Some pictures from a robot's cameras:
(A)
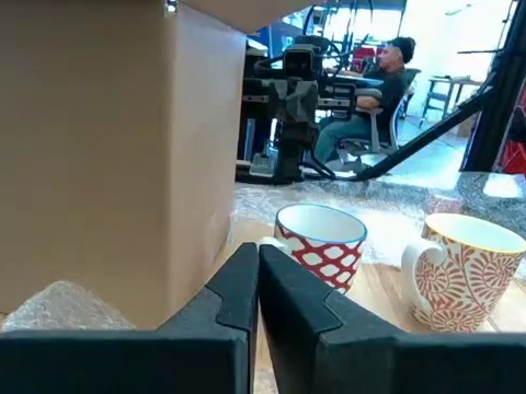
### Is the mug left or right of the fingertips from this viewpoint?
Right

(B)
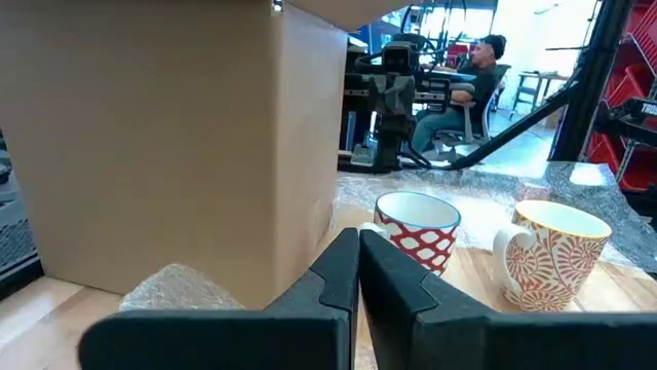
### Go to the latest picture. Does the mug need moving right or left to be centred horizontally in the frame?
Left

